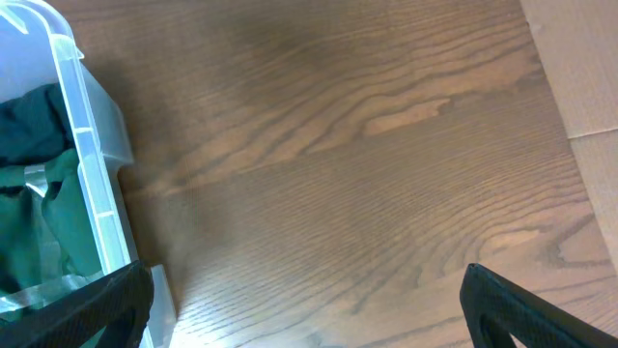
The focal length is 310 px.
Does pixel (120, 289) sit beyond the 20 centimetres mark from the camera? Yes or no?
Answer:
No.
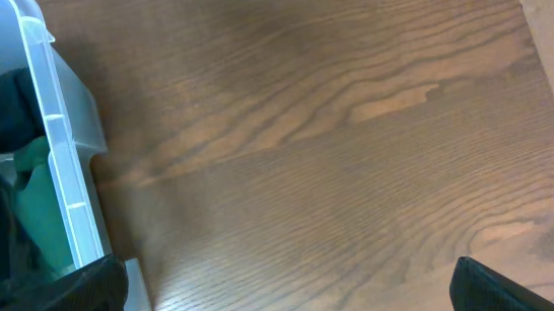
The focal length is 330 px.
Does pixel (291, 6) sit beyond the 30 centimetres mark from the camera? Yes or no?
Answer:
Yes.
